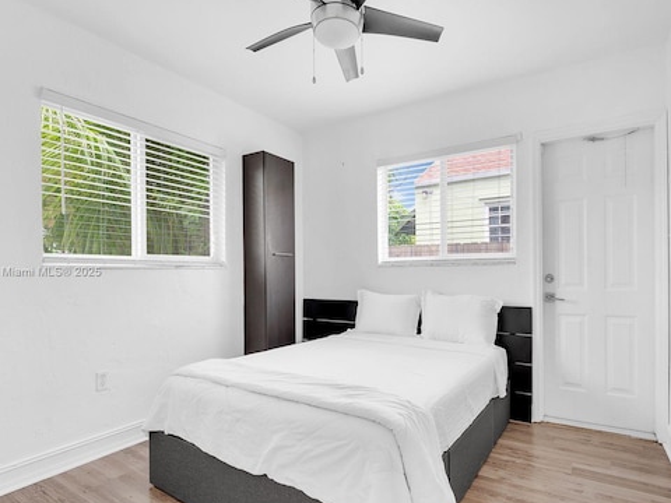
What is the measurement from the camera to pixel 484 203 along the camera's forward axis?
3.24 meters

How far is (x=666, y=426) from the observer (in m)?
2.35

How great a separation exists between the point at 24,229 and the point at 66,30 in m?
1.24

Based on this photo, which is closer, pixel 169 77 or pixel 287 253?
pixel 169 77

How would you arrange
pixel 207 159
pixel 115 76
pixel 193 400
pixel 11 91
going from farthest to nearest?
pixel 207 159 > pixel 115 76 > pixel 11 91 > pixel 193 400

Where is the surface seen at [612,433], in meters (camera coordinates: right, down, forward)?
(1.96, 1.29, 2.62)

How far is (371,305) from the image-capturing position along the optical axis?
3491 mm

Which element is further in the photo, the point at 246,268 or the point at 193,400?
the point at 246,268

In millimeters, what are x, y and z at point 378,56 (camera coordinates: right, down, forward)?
(313, -1357, 2882)

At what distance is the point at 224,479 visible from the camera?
180cm

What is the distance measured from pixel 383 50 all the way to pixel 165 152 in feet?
5.87

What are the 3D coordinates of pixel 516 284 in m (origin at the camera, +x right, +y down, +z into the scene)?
(1.41, 0.26, 3.01)

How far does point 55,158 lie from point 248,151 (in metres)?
1.55

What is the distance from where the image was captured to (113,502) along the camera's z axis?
2.06 meters

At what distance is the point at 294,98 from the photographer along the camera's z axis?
3.62 meters

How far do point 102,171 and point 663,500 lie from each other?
3.79 meters

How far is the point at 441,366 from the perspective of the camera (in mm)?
2263

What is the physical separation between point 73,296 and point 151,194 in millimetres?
927

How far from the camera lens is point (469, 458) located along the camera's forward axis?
1983 mm

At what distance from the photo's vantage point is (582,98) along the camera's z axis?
9.36 ft

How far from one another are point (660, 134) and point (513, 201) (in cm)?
100

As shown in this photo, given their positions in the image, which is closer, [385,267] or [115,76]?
[115,76]

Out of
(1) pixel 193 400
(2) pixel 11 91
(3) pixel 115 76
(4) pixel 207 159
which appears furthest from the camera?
(4) pixel 207 159
